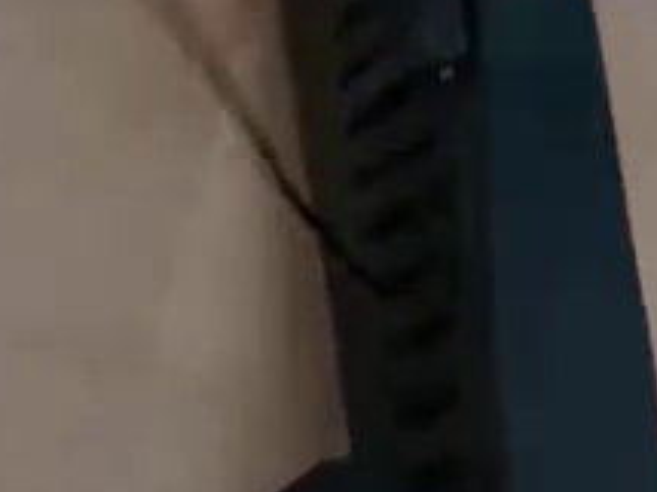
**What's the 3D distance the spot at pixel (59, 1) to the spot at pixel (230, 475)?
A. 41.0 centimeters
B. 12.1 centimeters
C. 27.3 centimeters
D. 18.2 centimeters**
B

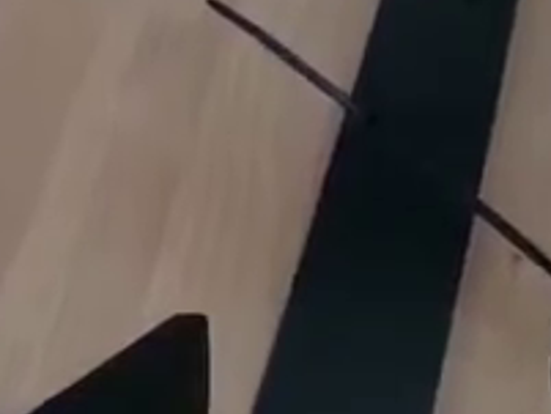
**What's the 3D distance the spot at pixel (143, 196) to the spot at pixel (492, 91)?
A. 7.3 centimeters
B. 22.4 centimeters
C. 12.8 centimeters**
C

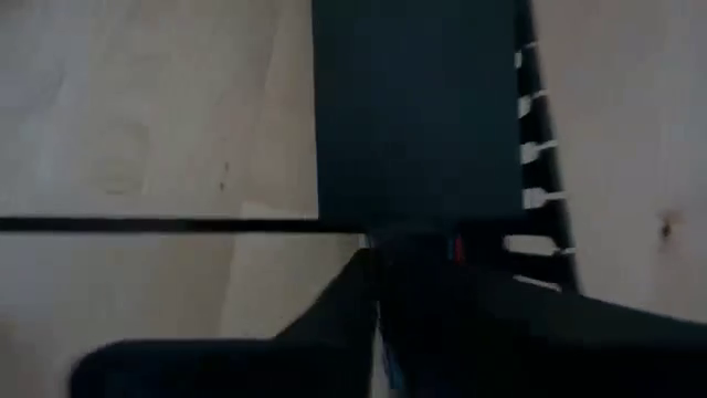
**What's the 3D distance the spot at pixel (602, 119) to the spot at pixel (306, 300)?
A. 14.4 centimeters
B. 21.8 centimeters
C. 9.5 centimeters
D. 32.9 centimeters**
A

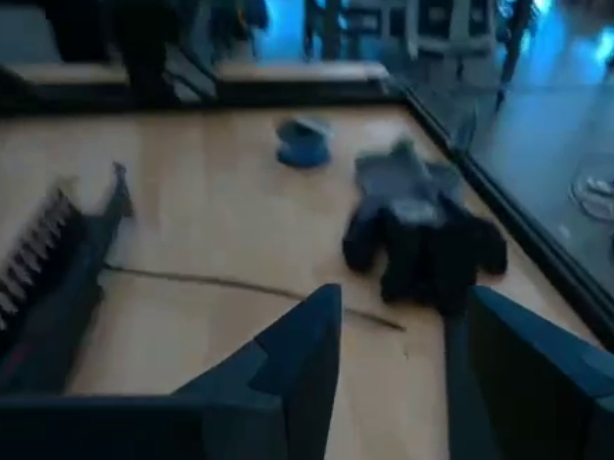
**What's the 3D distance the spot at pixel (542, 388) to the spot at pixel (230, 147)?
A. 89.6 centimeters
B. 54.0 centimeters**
B

